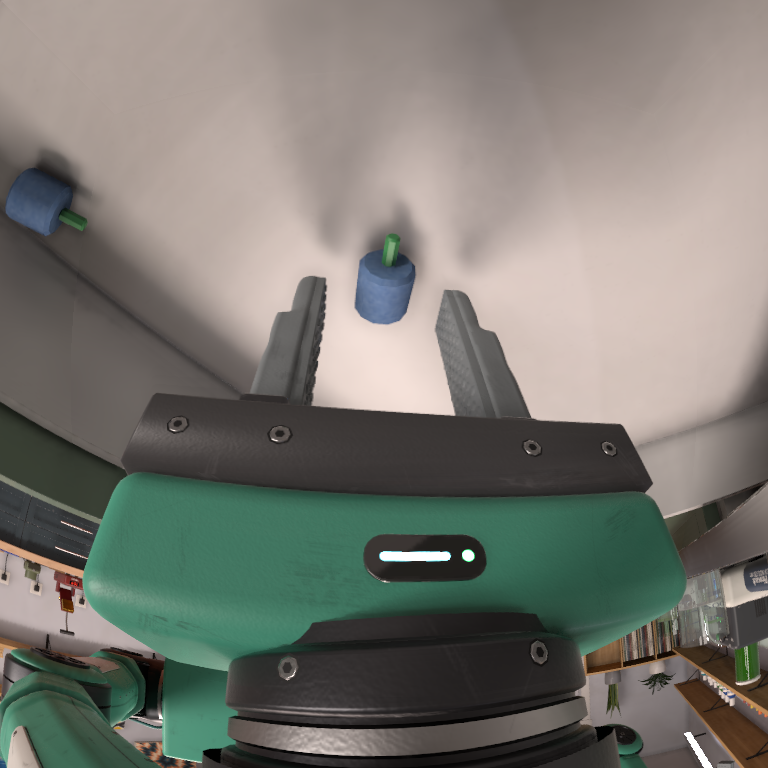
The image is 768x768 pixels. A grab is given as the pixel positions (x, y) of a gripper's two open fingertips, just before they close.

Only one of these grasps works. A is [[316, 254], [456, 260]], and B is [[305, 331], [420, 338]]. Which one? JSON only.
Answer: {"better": "A", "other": "misses"}

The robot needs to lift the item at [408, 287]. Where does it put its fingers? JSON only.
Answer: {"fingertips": [[332, 257], [438, 270]]}

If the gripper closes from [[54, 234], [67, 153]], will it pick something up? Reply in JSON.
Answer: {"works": true}

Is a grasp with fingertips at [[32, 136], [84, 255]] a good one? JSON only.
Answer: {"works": false, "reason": "blocked"}

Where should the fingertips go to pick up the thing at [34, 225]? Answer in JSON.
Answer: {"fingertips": [[7, 167], [112, 234]]}

